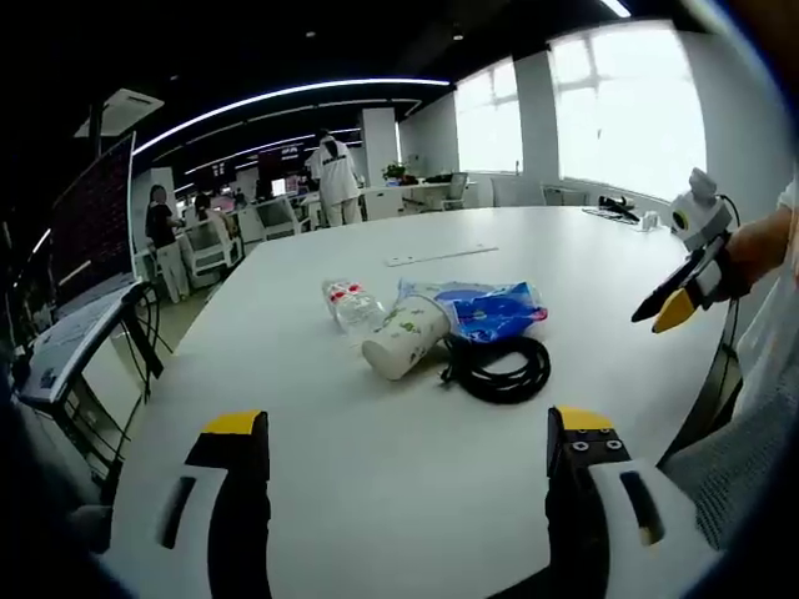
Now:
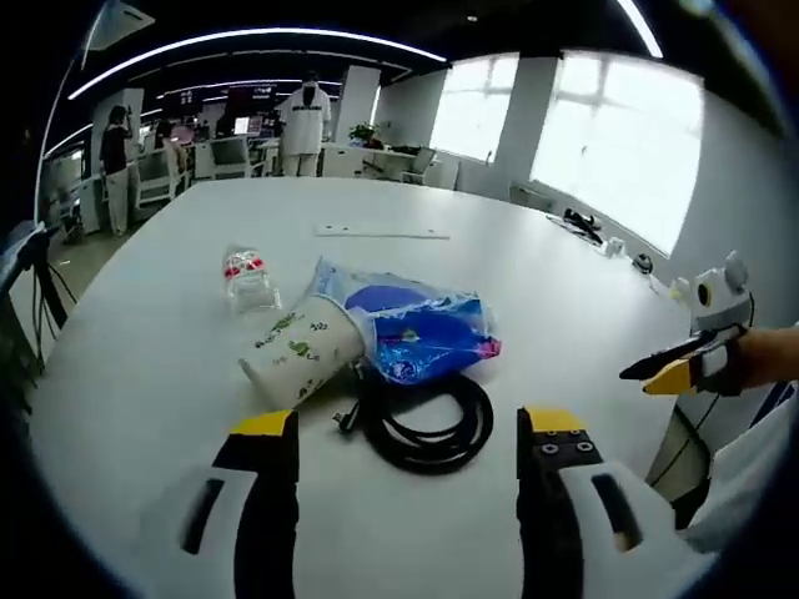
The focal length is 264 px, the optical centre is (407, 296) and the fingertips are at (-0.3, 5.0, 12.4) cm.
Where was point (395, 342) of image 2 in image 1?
[469, 320]
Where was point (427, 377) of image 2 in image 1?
[498, 337]
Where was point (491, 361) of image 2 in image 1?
[543, 323]
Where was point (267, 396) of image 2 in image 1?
[385, 368]
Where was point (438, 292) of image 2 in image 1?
[496, 287]
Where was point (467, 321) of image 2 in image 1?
[519, 299]
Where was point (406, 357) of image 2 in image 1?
[480, 327]
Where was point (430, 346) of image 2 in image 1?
[495, 319]
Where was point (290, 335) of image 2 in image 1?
[398, 320]
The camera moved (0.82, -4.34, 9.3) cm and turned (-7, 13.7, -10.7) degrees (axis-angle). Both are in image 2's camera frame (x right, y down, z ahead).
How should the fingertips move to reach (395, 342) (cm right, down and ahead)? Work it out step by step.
In image 1: (469, 320)
Lens distortion: small
With the camera's turn undone = (469, 320) rotated by (7, -13.7, 10.7) degrees = (403, 292)
Disparity in y = 292 - 342 = -50 px
Pixels from centre = 292 - 296 = -4 px
Depth = (focal length * move down - pixels from centre * move ahead) / disparity = (264 * (-4.34) - (-4) * 9.3) / (-50) = (-1145.76 - (-37.2)) / (-50) = -1108.56 / (-50) = 22.2 cm
Right of the camera = (x - centre x) * depth / focal length = (395 - 407) * 22.2 / 264 = -1.0 cm
Down from the camera = (y - centre y) * depth / focal length = (342 - 296) * 22.2 / 264 = 3.9 cm
Offset = (right, down, depth) - fingertips = (-1.0, 3.9, 22.2) - (-0.3, 5.0, 12.4) = (-0.7, -1.1, 9.8) cm
Between the fingers? no
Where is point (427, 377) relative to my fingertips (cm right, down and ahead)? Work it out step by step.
In image 1: (498, 337)
Lens distortion: small
With the camera's turn undone = (498, 337) rotated by (7, -13.7, 10.7) degrees = (426, 313)
Disparity in y = 313 - 377 = -64 px
Pixels from centre = 313 - 296 = 17 px
Depth = (focal length * move down - pixels from centre * move ahead) / disparity = (264 * (-4.34) - 17 * 9.3) / (-64) = (-1145.76 - 158.1) / (-64) = -1303.86 / (-64) = 20.4 cm
Right of the camera ≈ 1.6 cm
Down from the camera ≈ 6.5 cm
Offset = (right, down, depth) - fingertips = (1.6, 6.5, 20.4) - (-0.3, 5.0, 12.4) = (1.9, 1.5, 8.0) cm
Between the fingers? no
